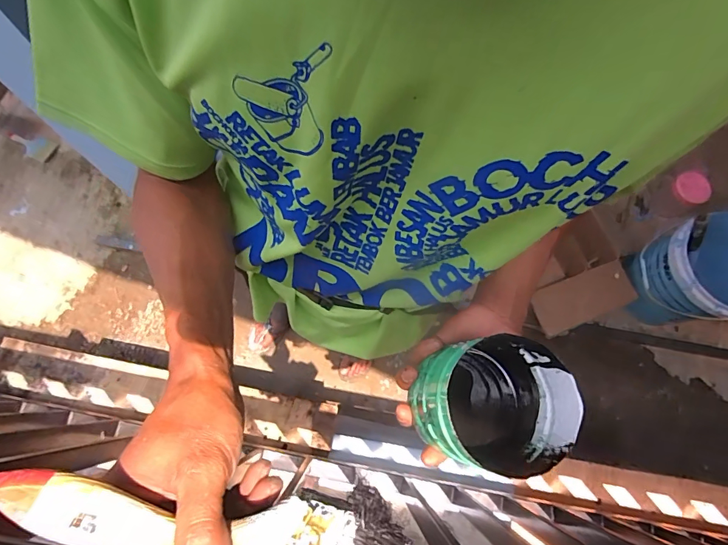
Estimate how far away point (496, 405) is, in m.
0.293
